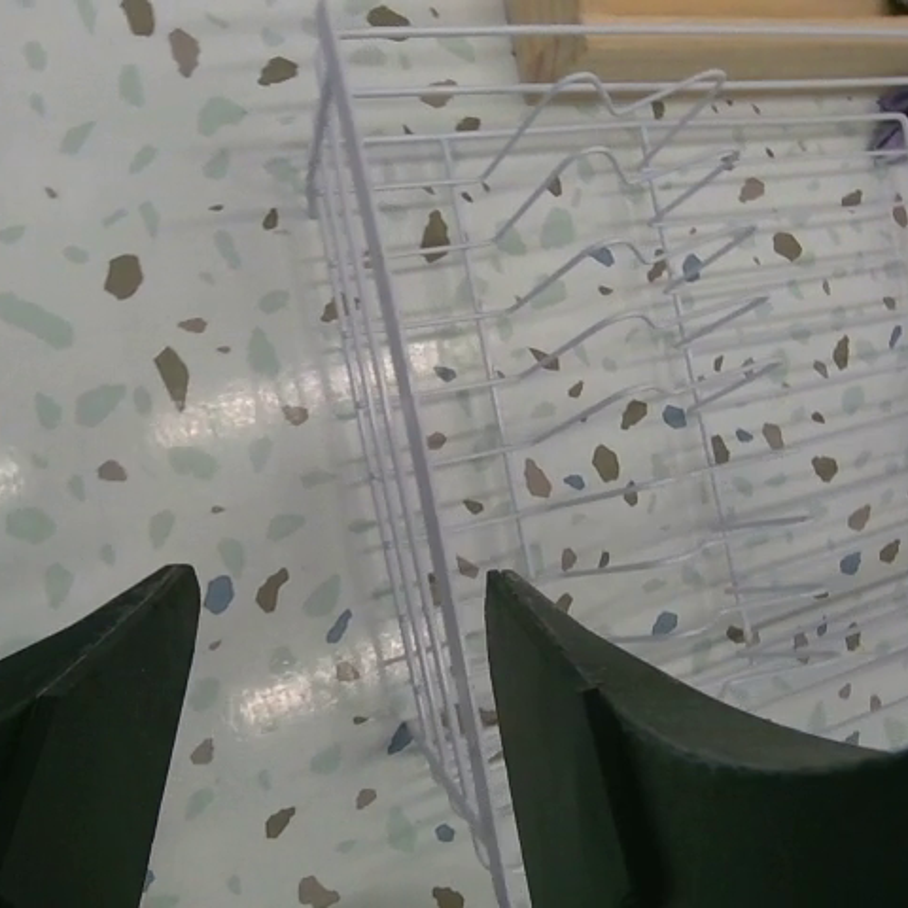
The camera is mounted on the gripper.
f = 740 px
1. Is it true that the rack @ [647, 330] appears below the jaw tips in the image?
No.
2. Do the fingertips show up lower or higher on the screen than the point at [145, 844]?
In the photo, the fingertips appear higher than the point at [145, 844].
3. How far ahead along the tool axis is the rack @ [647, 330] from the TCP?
Roughly 9in.
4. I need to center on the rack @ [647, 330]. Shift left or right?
Right, no doubt.
